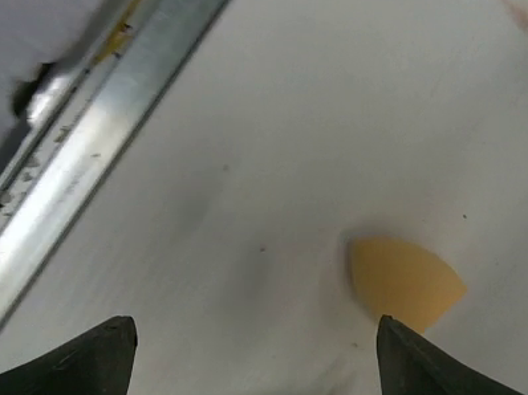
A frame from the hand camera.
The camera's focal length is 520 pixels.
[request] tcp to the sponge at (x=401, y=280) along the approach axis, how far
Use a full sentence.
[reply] Only counting the approach direction, the sponge at (x=401, y=280) is forward of the fingertip plane by 0.049 m.
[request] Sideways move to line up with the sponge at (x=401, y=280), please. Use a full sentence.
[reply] The off-center distance of the sponge at (x=401, y=280) from the gripper centerline is 0.057 m right.
